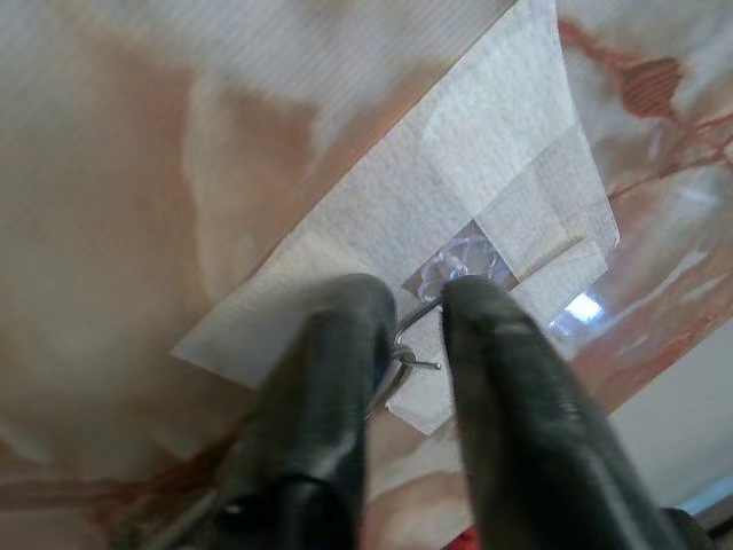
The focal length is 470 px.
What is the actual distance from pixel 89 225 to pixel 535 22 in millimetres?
93

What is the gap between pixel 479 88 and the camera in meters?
0.096

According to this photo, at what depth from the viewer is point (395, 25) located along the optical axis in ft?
0.273

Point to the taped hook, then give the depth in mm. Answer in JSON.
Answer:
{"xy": [456, 266], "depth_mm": 121}

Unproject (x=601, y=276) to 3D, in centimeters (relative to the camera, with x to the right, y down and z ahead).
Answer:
(8.2, 0.4, 16.0)

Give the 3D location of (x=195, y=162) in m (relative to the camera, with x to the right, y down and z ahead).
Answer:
(-0.030, -0.018, 0.081)

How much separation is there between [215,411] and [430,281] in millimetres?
63

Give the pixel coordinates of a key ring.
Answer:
(402,348)

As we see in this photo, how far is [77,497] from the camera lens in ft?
0.362

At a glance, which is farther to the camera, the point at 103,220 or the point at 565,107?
the point at 565,107

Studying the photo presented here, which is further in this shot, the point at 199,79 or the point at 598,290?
the point at 598,290

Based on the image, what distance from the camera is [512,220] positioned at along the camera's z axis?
12.2 centimetres

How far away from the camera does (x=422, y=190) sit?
10.3 cm

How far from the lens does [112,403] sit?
0.100 metres

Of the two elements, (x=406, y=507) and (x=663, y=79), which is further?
(x=406, y=507)

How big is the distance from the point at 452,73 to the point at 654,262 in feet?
0.417

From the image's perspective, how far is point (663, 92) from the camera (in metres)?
0.122

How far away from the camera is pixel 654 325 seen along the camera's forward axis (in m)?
0.207

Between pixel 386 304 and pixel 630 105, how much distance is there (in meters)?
0.083
